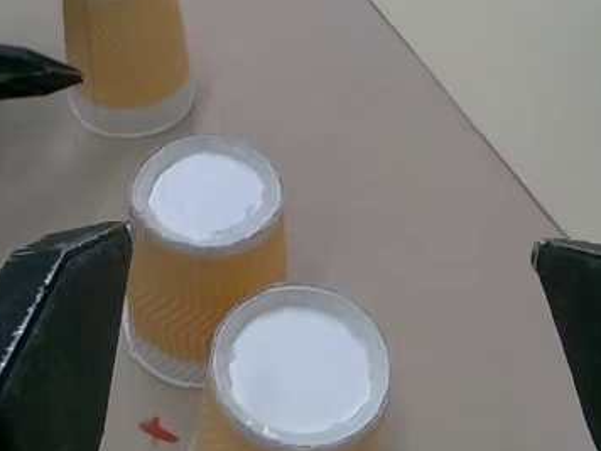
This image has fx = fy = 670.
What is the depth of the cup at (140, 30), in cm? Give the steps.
Real span ~ 5.5 cm
Endpoints: (66, 36), (182, 27)
Span in pixels = sqrt((182 - 66)**2 + (36 - 27)**2) = 116 px
Distance from the camera = focal length * real span / span in pixels = 670 * 5.5 / 116 = 31.8 cm
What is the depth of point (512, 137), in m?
0.383
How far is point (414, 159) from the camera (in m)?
0.365
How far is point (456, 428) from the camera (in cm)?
26.7
